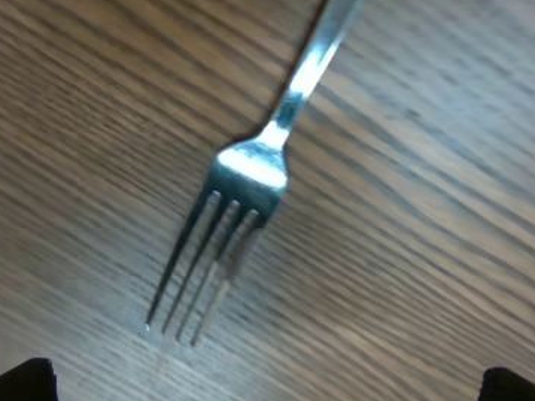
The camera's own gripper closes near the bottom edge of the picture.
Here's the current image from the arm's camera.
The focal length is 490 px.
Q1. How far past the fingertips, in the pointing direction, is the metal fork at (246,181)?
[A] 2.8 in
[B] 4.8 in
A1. [A]

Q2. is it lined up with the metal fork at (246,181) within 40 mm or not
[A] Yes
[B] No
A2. [A]

